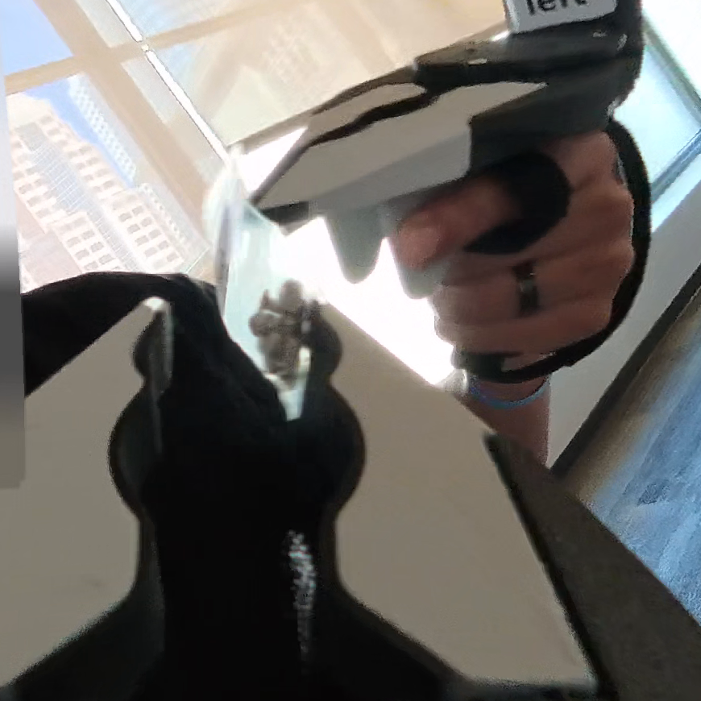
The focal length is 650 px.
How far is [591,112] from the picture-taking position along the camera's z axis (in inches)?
8.15

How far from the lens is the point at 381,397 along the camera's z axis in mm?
104

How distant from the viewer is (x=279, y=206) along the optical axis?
17.0 cm

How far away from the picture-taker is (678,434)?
2.06 meters

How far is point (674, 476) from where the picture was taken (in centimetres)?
186.6

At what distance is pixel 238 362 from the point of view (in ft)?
1.25

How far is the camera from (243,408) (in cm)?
36.1

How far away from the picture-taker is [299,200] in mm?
172
